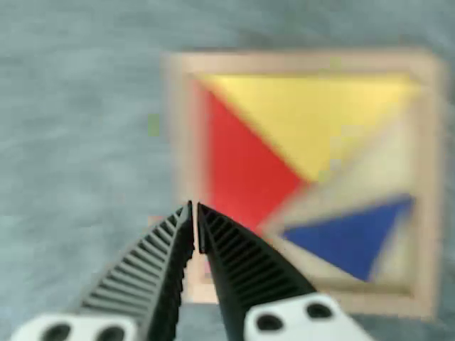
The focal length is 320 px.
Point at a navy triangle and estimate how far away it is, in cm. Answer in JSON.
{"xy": [349, 235], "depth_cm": 16.3}
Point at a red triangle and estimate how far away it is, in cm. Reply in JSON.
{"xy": [241, 177], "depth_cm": 15.5}
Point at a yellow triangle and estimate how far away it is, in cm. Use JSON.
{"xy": [306, 114], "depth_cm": 15.1}
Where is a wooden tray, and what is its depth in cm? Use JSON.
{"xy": [298, 61], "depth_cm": 14.9}
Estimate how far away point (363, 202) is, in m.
0.162
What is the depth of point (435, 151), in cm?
15.7
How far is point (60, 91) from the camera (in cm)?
16.5
